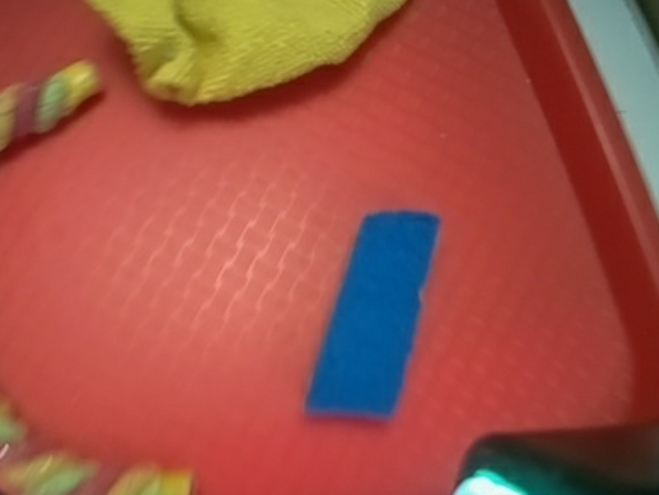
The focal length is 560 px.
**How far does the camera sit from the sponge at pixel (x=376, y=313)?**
18 cm.

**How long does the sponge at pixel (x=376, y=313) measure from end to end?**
7 cm.

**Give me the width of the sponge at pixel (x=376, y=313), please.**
3 cm.

